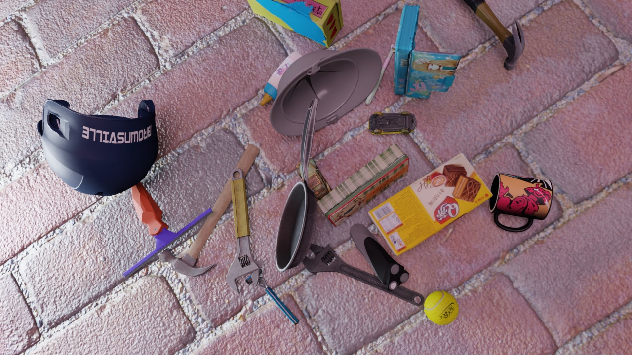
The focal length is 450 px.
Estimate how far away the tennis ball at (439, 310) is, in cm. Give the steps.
Edge pixels: (423, 308), (459, 307)
Physical size parallel to the image plane ≈ 7.0 cm
Size in pixels = √((459 − 423)² + (308 − 307)²) = 36 px
Distance = focal length × physical size ÷ size in pixels = 450 × 7.0 ÷ 36 = 87.5 cm
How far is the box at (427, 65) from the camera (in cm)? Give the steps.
Edge pixels: (417, 5), (417, 98)
Physical size parallel to the image plane ≈ 18.7 cm
Size in pixels = 98 − 5 = 93 px
Distance = focal length × physical size ÷ size in pixels = 450 × 18.7 ÷ 93 = 90.5 cm
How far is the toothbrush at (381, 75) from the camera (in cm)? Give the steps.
Edge pixels: (395, 44), (366, 104)
Physical size parallel to the image plane ≈ 15.1 cm
Size in pixels = √((395 − 366)² + (104 − 44)²) = 67 px
Distance = focal length × physical size ÷ size in pixels = 450 × 15.1 ÷ 67 = 101.4 cm
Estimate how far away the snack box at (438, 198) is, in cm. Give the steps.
Edge pixels: (382, 236), (478, 175)
Physical size parallel to the image plane ≈ 23.7 cm
Size in pixels = √((478 − 382)² + (236 − 175)²) = 114 px
Distance = focal length × physical size ÷ size in pixels = 450 × 23.7 ÷ 114 = 93.6 cm
